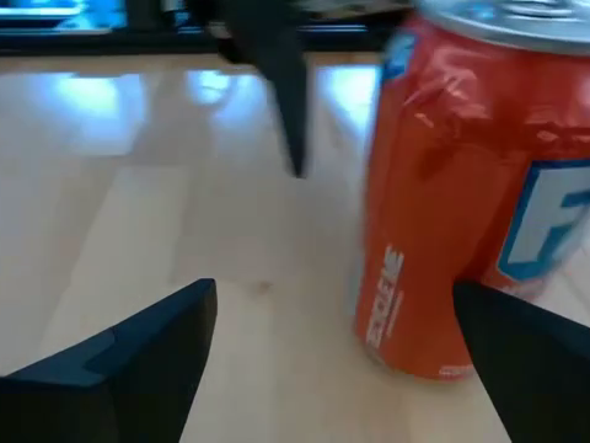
- Are the camera and pixel (25,145) separated by more than 0.18 m? Write 1 for yes and 0 for no.
= 1
- What's the depth to pixel (557,53)? Answer in meters. Leave out the unit.
= 0.08
- How far from the camera would you say pixel (4,142) is? Answer in meters. Leave out the unit.
= 0.27
